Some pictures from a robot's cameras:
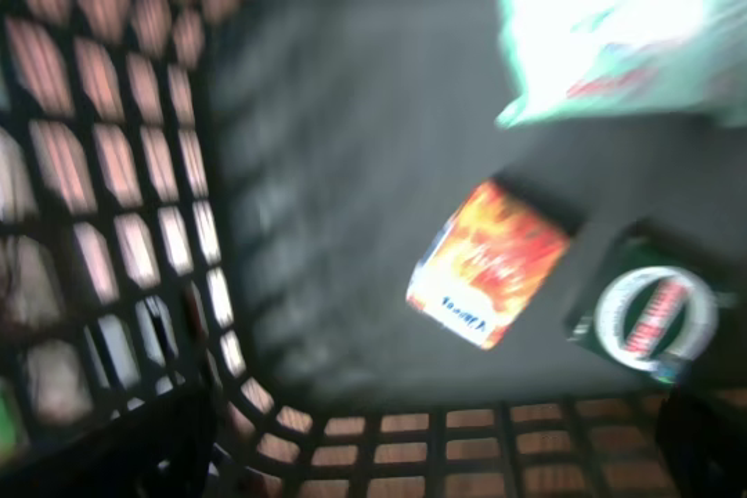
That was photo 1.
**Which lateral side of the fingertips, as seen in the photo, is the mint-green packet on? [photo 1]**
right

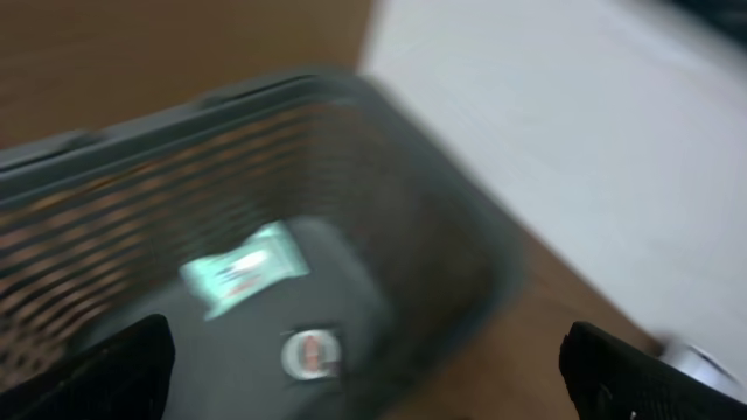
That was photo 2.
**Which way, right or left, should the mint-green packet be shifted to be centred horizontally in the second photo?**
right

